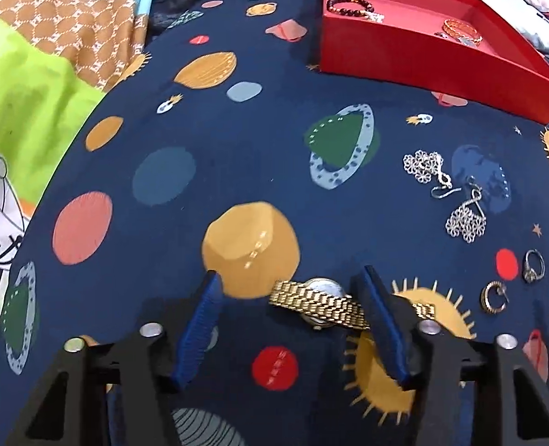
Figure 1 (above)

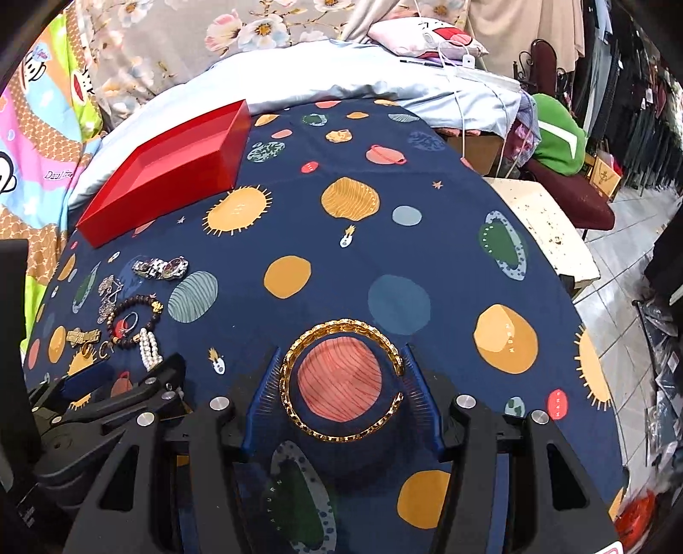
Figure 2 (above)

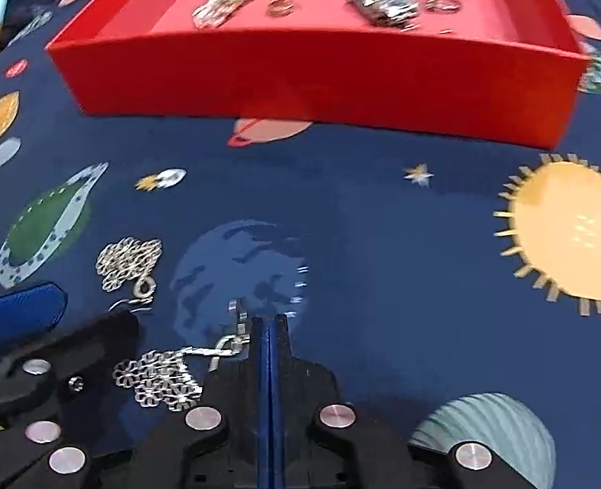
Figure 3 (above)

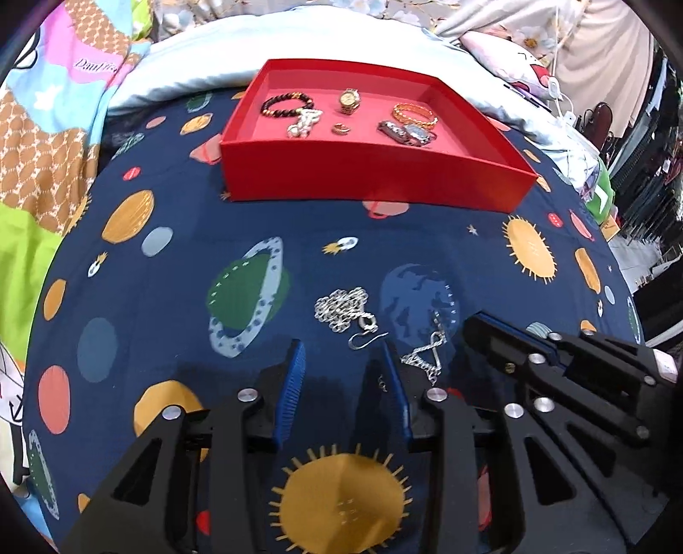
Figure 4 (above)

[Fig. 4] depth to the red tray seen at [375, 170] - 0.156 metres.
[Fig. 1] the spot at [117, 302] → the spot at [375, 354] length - 0.123 metres.
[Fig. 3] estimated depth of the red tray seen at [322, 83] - 0.163 metres.
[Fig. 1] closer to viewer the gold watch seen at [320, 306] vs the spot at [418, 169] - The gold watch seen at [320, 306].
